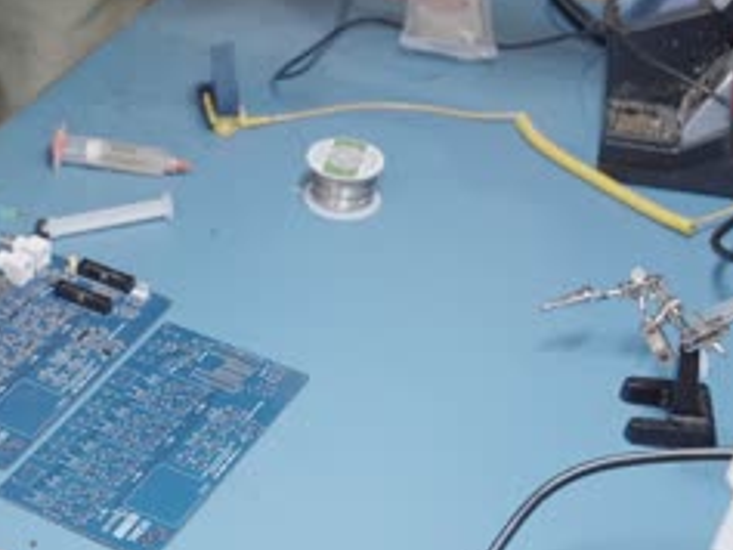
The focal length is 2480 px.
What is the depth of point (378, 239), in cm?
172.9
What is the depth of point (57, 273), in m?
1.67
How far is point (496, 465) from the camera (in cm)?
153.9
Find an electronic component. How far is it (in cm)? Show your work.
Location: (153, 440)
Endpoints: (44, 517), (267, 359)
Apparent size = √((267 - 44)² + (517 - 359)²) = 273 px
True size ≈ 17.0 cm
Distance from the camera = focal length × true size / apparent size = 2480 × 17.0 / 273 = 154.4 cm
